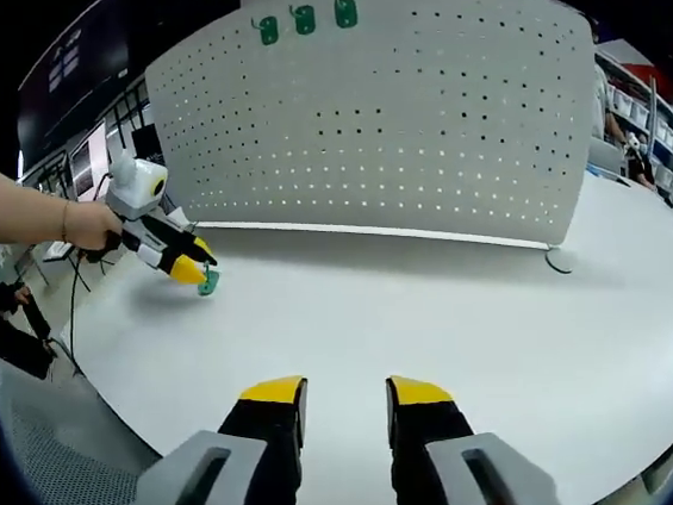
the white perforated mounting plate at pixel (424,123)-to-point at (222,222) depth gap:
20.2 cm
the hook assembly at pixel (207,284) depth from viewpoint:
31.3 cm
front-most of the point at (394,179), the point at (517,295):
the point at (517,295)
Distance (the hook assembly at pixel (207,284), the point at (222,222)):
18.6 cm
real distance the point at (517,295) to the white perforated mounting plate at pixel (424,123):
23.3 cm
